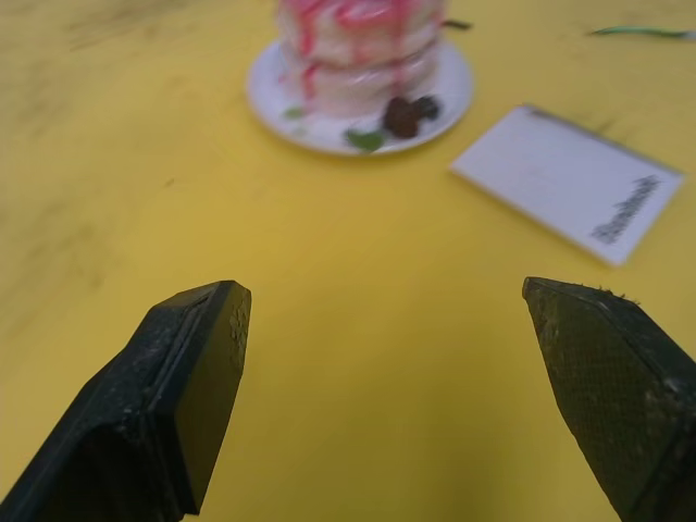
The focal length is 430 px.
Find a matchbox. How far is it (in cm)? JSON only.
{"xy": [566, 179], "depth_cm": 19.5}
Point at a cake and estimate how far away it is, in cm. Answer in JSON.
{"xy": [359, 44], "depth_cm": 18.1}
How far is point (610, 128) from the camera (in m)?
0.22
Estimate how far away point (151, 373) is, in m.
0.06
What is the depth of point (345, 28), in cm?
17.6
